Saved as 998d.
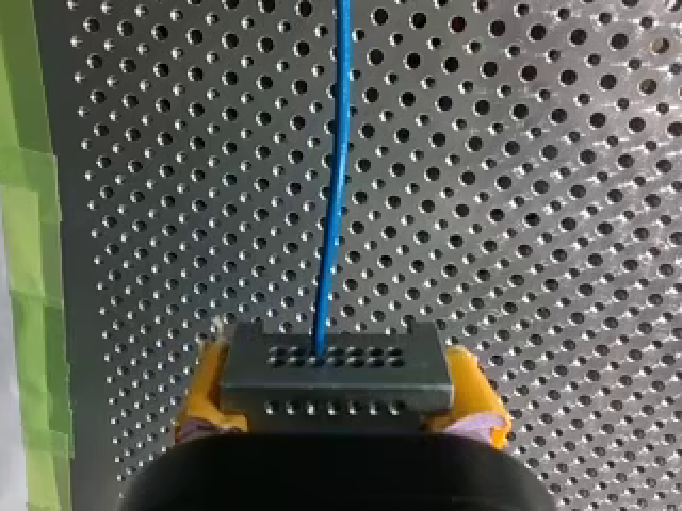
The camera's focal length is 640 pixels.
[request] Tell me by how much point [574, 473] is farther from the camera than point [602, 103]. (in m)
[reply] Taking point [602, 103] as the reference, point [574, 473] is farther away by 0.110 meters.
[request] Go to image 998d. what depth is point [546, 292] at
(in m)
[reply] The depth of point [546, 292] is 0.394 meters.
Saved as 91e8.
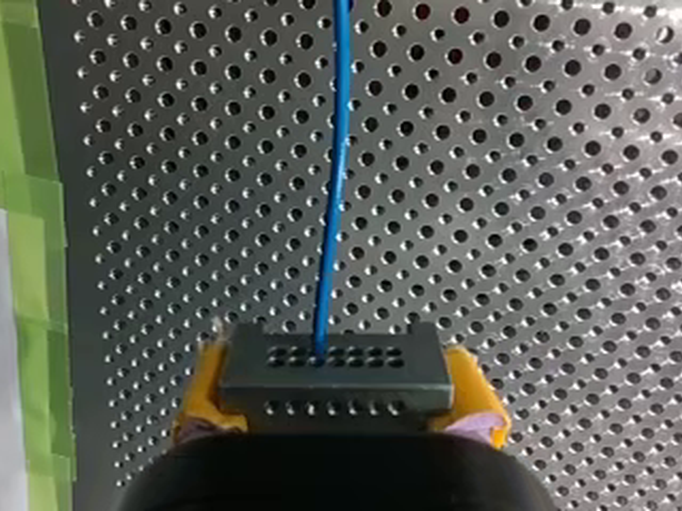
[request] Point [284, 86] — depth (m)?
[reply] The distance between the lens and point [284, 86] is 0.362 meters.
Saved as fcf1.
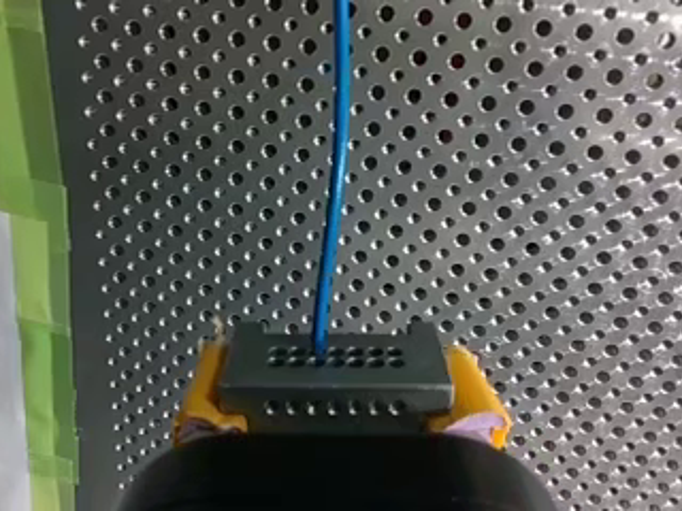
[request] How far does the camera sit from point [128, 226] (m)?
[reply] Seen from the camera, point [128, 226] lies at a depth of 0.414 meters.
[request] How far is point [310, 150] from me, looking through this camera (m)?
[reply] The depth at point [310, 150] is 0.376 meters.
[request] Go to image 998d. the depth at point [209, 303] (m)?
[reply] Point [209, 303] has a depth from the camera of 0.432 meters.
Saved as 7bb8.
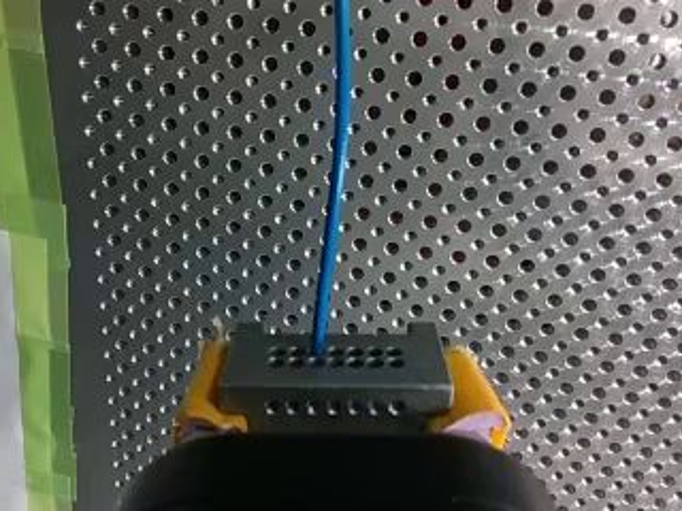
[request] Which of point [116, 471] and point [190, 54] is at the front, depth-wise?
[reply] In the comparison between point [116, 471] and point [190, 54], the closer to the camera is point [190, 54].
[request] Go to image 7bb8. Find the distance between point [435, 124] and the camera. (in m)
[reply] Point [435, 124] has a depth from the camera of 0.360 meters.
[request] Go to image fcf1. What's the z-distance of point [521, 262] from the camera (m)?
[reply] The camera sees point [521, 262] at a depth of 0.386 meters.
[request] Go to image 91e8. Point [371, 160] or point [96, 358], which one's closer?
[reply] When point [96, 358] and point [371, 160] are compared by distance to the camera, the closer is point [371, 160].
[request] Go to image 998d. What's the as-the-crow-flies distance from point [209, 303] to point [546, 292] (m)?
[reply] The estimated distance from point [546, 292] to point [209, 303] is 0.218 meters.
